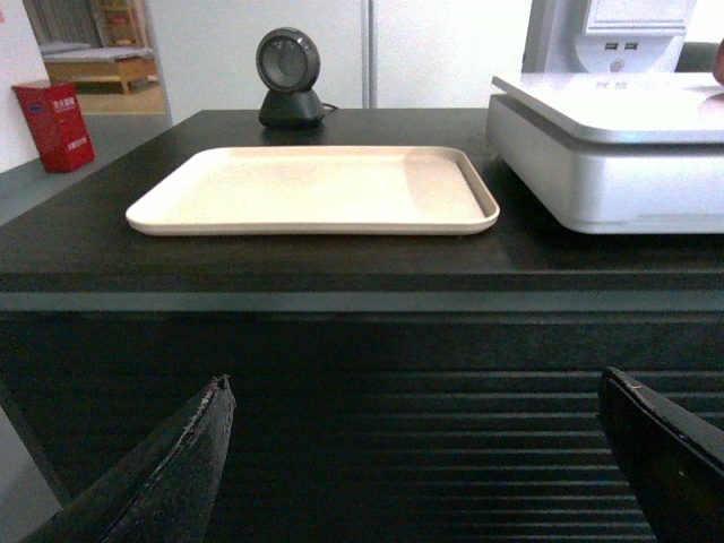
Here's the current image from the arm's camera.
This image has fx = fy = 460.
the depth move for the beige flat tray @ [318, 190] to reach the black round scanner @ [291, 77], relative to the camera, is farther
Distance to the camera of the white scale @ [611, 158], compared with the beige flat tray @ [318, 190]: closer.
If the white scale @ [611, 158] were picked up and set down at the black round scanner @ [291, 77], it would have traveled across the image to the left.
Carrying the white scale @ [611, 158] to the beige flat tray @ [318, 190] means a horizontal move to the left in the frame.
